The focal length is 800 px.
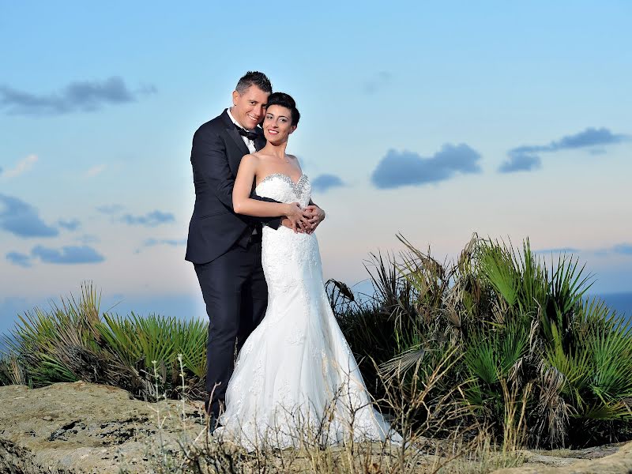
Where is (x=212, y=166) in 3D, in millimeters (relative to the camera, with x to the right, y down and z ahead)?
(-846, -580, 6574)

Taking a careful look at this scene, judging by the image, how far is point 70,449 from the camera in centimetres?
639

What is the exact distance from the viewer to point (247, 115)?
6.69 metres

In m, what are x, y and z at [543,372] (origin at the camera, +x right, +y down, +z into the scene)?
(2.00, 1.19, 7.04)

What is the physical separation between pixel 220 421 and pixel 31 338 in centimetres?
469

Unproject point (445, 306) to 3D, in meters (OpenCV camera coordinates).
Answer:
(1.23, 0.66, 7.59)

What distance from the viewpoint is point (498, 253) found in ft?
25.1

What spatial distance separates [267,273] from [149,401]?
2722mm

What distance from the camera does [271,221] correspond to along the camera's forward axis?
20.7 ft

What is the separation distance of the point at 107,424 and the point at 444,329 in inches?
125

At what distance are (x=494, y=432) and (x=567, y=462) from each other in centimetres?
131

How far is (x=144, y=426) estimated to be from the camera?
6840mm

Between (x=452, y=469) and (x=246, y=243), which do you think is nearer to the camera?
(x=452, y=469)

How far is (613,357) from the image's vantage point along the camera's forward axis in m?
7.53

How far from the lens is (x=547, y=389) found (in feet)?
22.7

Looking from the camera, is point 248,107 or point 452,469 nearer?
point 452,469

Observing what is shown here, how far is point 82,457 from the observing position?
241 inches

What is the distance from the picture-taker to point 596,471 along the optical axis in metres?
4.18

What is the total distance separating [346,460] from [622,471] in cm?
151

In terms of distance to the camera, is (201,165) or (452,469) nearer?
(452,469)

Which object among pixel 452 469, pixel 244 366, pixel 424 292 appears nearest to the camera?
pixel 452 469

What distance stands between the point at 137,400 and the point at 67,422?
83cm

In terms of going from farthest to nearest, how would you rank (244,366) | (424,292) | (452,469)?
(424,292) → (244,366) → (452,469)
